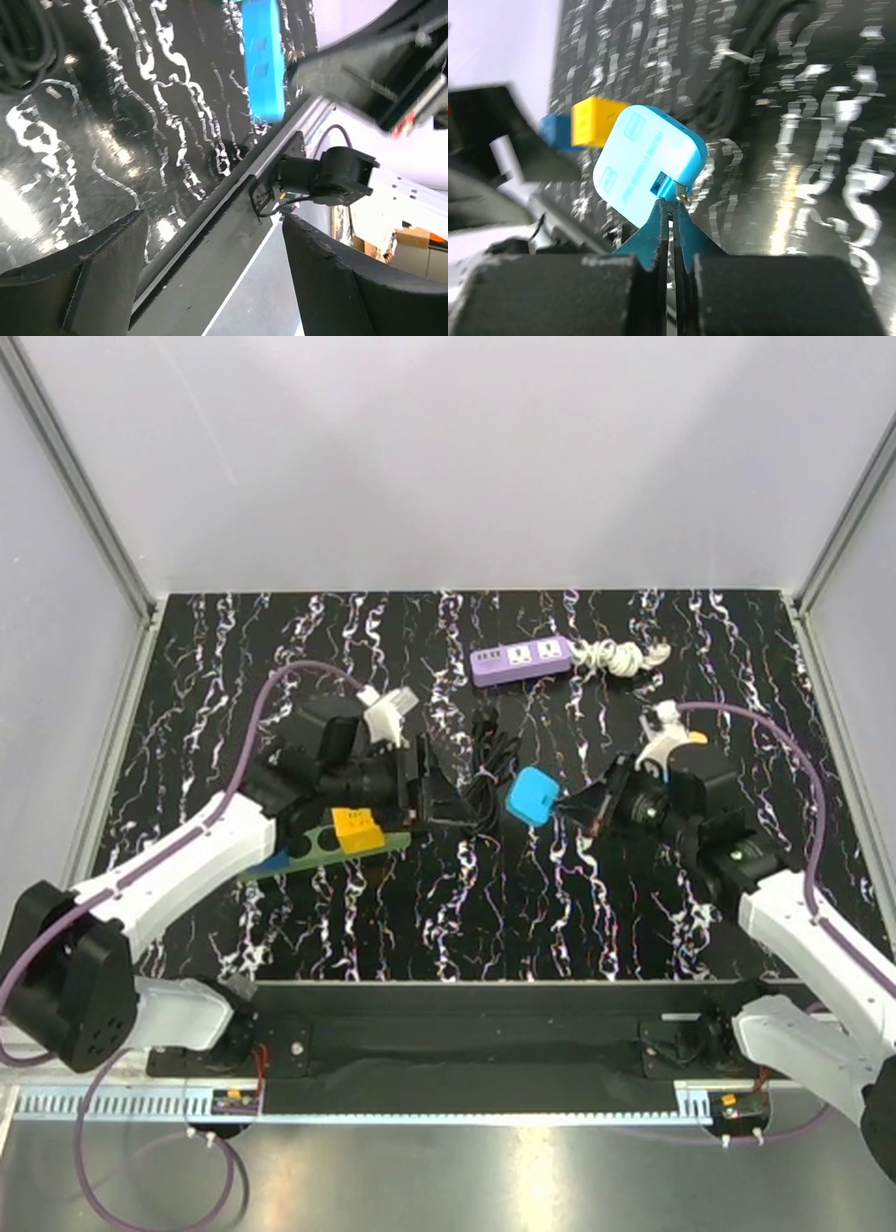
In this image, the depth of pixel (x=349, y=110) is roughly 23.0 centimeters.
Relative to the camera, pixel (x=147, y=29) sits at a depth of 30.9 centimeters.
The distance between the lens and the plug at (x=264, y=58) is 17.0 centimeters.
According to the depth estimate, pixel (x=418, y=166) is 73.9 centimeters from the camera.
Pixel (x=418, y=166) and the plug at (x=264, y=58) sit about 72.4 centimeters from each other.
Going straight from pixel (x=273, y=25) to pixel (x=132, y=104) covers 18.2 centimeters.
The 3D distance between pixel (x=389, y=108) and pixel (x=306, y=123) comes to 42.3 centimeters.
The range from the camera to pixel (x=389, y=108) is 22.3 centimeters.
